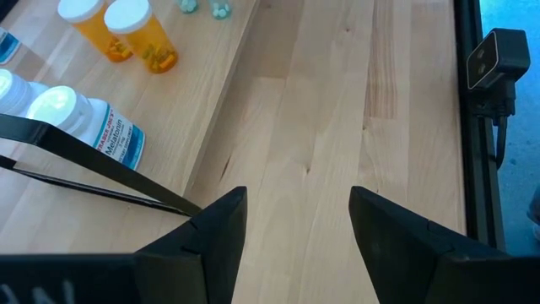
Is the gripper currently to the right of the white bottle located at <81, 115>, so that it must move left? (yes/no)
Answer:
Yes
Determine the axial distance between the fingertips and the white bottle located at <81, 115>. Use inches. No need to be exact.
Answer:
4 inches
